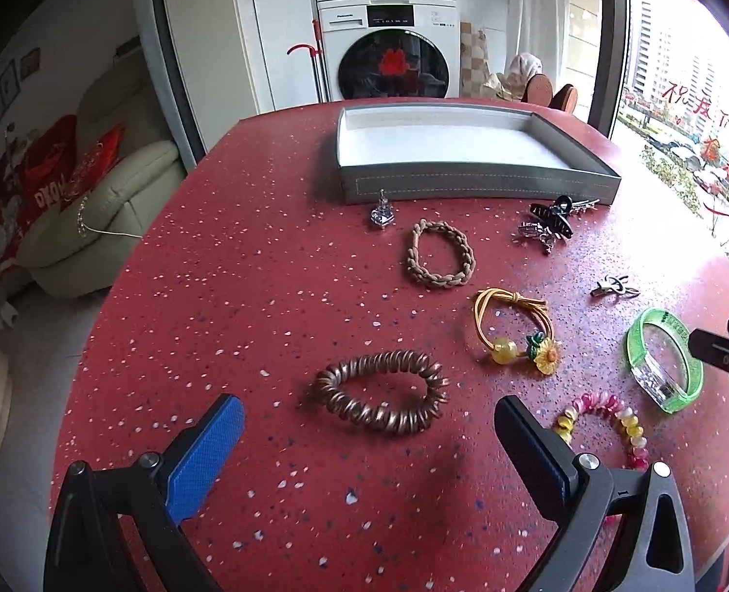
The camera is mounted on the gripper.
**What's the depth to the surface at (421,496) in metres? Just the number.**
0.107

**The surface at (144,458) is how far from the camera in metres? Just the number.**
0.059

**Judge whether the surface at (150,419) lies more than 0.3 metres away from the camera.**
Nope.

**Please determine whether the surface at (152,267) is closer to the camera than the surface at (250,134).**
Yep.

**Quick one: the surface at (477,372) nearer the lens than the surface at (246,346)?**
Yep.

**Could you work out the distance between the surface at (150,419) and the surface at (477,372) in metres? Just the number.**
0.192

